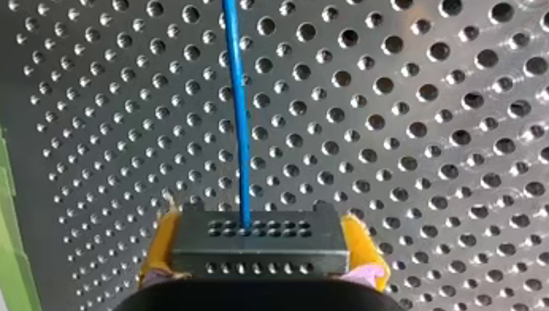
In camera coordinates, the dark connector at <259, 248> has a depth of 4.2 inches.
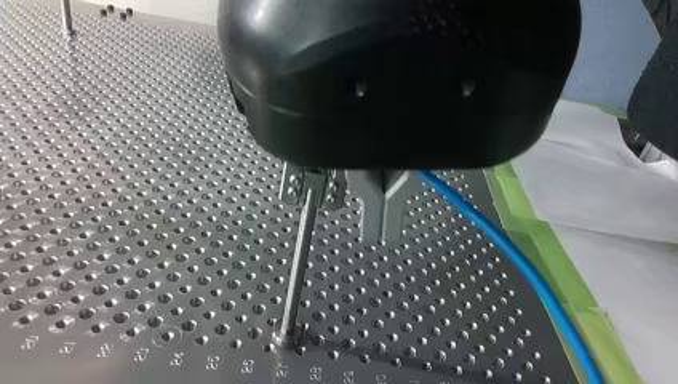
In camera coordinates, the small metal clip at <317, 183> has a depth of 9.4 inches.
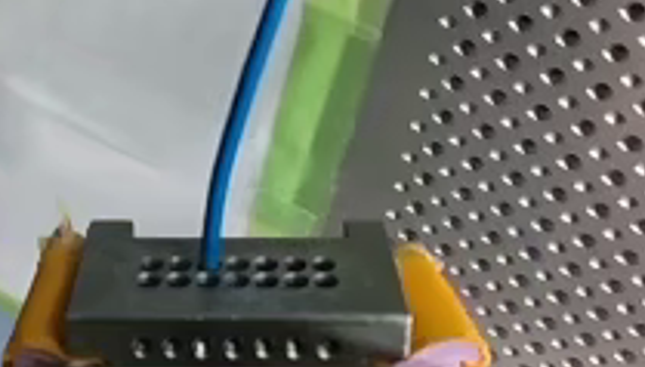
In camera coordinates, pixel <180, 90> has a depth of 20.6 inches.
